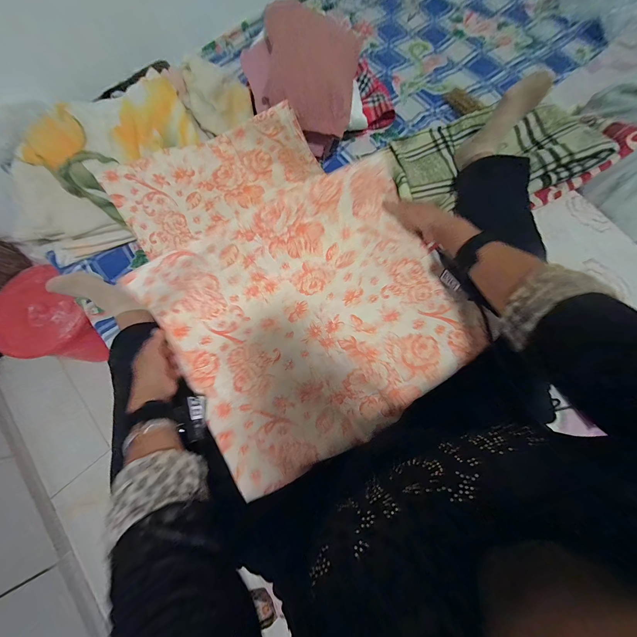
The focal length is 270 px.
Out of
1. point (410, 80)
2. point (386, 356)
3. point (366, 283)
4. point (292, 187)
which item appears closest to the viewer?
point (386, 356)

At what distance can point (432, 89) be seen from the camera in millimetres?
800

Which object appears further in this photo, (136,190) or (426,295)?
(136,190)

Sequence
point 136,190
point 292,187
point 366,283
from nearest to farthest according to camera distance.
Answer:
point 366,283 < point 136,190 < point 292,187

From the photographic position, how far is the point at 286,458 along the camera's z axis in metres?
0.397

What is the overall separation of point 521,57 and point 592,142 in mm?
569

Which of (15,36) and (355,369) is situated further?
(15,36)

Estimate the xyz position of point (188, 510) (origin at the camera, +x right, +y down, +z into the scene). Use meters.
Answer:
(-0.130, 0.192, 0.275)

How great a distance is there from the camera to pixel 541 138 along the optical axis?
24.66 inches

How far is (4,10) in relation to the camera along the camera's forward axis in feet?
2.709

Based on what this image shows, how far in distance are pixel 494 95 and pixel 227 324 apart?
98.7 cm

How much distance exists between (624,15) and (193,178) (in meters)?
1.363

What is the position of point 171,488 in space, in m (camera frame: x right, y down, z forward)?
(-0.151, 0.176, 0.283)

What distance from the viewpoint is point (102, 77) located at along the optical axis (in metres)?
1.055

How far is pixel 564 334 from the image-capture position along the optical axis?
0.297 meters

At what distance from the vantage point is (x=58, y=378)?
1.087 metres

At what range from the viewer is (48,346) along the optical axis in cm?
91.2

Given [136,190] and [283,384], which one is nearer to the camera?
[283,384]

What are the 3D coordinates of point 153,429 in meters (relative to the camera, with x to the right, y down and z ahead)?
(-0.203, 0.136, 0.338)

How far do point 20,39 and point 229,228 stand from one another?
112.6 cm

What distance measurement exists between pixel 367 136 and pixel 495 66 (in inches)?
19.11

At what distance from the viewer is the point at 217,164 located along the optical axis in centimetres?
66.5

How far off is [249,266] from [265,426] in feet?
0.886
